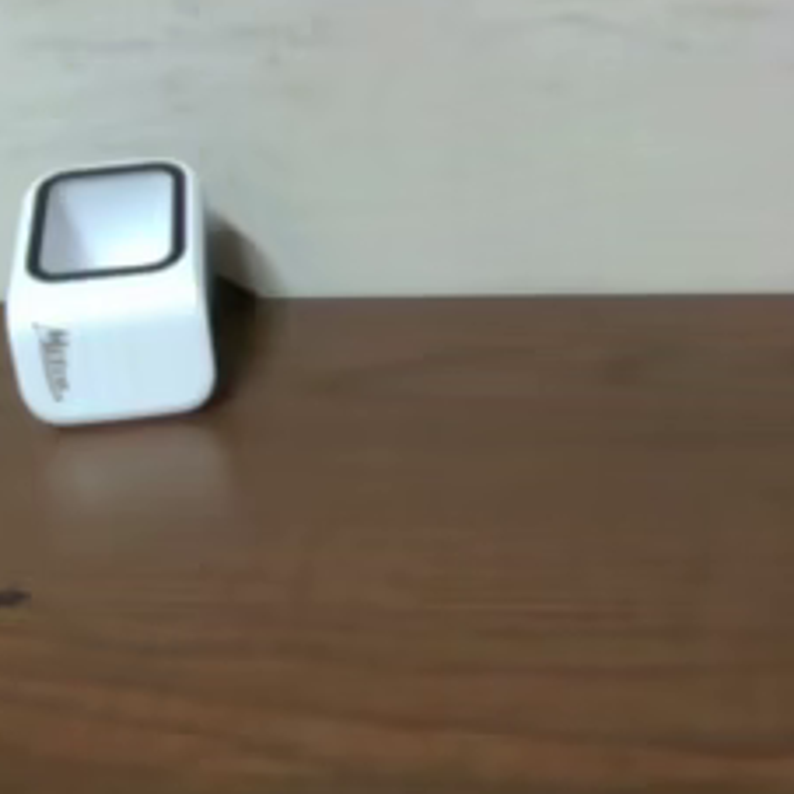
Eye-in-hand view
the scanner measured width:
9.5cm
